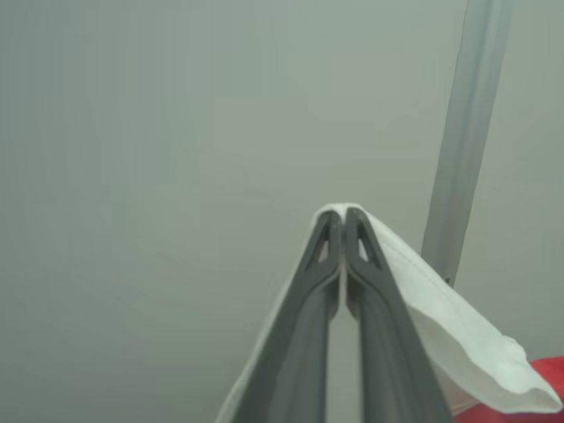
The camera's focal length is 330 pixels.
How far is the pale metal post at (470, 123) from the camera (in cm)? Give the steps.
True size ~ 6.0 cm
Edge pixels: (446, 119), (489, 127)
Apparent size = sqrt((489 - 446)**2 + (127 - 119)**2) = 44 px
Depth = focal length * true size / apparent size = 330 * 6.0 / 44 = 45.0 cm
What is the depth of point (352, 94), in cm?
38.0
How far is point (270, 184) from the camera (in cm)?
38.0
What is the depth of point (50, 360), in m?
0.343
